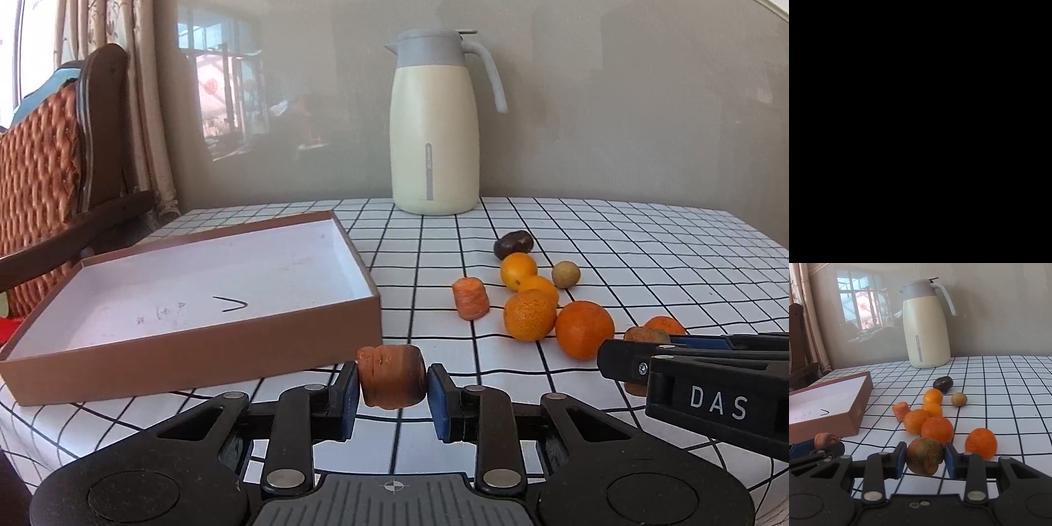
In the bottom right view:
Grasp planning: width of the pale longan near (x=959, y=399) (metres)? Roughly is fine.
about 0.03 metres

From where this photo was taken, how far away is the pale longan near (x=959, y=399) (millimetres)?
about 292 millimetres

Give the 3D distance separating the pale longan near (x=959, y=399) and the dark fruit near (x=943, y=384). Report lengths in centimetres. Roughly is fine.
about 6 centimetres

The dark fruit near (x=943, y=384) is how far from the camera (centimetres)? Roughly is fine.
about 34 centimetres

